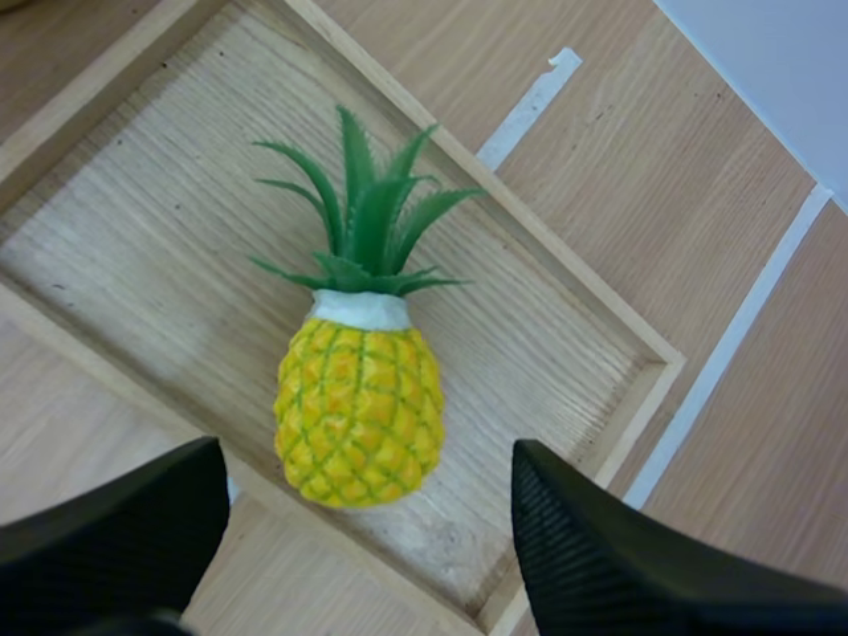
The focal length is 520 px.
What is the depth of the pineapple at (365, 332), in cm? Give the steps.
True span ≈ 11.5 cm
Edges: (361, 506), (370, 149)
Apparent span = √((370 − 361)² + (506 − 149)²) = 357 px
Depth = focal length × true span ÷ apparent span = 520 × 11.5 ÷ 357 = 16.8 cm
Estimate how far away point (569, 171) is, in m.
0.254
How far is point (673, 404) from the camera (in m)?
0.265
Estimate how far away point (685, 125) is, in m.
0.274
